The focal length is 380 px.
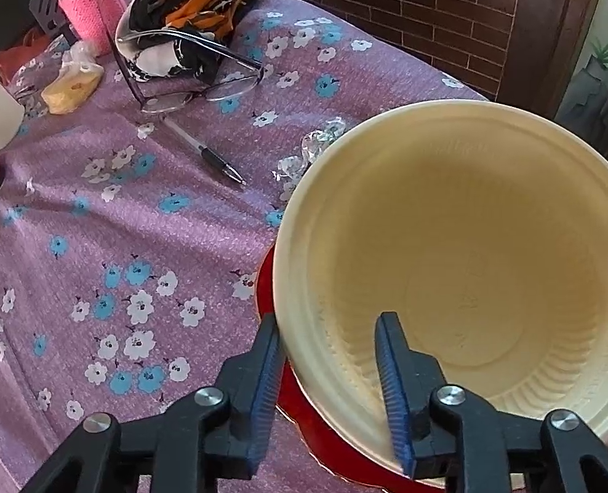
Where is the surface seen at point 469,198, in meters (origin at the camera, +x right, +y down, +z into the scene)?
(0.074, -0.021, 0.157)

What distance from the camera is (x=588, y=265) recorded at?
13.2cm

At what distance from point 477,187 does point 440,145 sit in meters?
0.026

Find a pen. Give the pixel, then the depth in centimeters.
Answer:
(210, 158), 29.2 centimeters

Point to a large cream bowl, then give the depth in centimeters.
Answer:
(469, 253), 15.8 centimeters

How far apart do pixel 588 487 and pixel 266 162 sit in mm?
282

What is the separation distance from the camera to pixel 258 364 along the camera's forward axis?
9.6 centimetres

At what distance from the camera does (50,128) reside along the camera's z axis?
384 mm

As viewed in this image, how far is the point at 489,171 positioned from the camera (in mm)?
152

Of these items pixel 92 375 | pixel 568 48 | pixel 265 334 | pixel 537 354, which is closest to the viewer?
pixel 265 334

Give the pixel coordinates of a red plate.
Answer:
(327, 431)

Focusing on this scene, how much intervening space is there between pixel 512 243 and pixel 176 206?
229mm

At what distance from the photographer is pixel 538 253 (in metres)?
0.148

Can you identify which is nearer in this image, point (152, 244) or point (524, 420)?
point (524, 420)

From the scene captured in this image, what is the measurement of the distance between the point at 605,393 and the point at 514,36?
87.5 centimetres

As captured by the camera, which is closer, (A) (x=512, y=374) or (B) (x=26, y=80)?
(A) (x=512, y=374)

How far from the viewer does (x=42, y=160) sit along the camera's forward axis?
35.4 centimetres

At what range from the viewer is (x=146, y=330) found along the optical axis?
252 mm

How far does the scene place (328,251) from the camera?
137 mm

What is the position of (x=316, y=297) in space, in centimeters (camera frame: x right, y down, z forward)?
(0.4, 1.7, 12.5)
